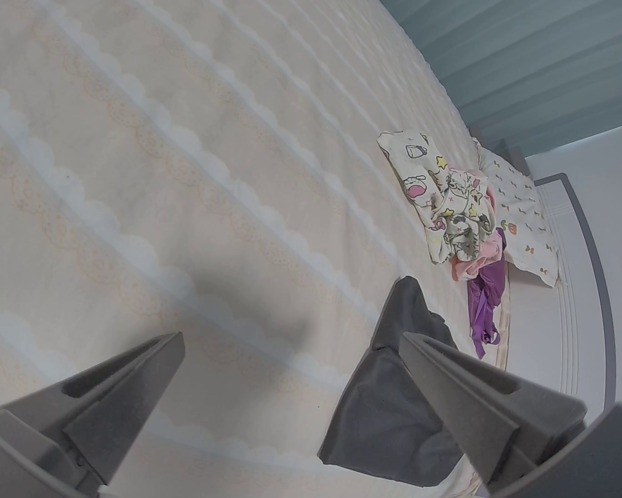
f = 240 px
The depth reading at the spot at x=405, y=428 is 22.9 centimeters.
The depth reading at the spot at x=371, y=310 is 24.1 centimeters.
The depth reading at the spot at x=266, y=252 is 16.9 centimeters.
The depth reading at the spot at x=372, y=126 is 30.6 centimeters.
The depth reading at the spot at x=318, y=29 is 27.3 centimeters.
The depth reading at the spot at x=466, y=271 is 41.6 centimeters.
